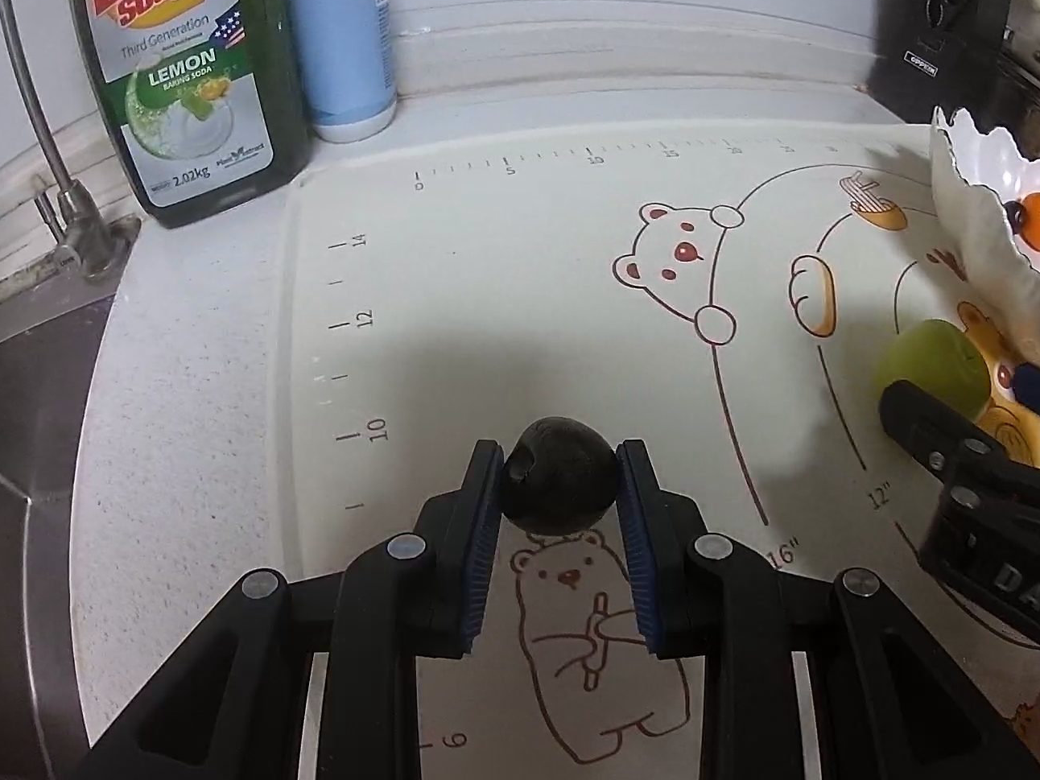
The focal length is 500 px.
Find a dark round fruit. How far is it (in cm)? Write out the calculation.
Pixel: (557, 484)
Edge pixels: (512, 451), (607, 509)
Apparent size = √((607 − 512)² + (509 − 451)²) = 111 px
Real size ≈ 2.6 cm
Distance from the camera = focal length × real size / apparent size = 500 × 2.6 / 111 = 11.7 cm
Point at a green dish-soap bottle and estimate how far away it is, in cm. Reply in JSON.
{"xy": [186, 121], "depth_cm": 17.7}
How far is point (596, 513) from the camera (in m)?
0.11
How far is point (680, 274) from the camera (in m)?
0.21
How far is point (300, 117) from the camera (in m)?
0.23
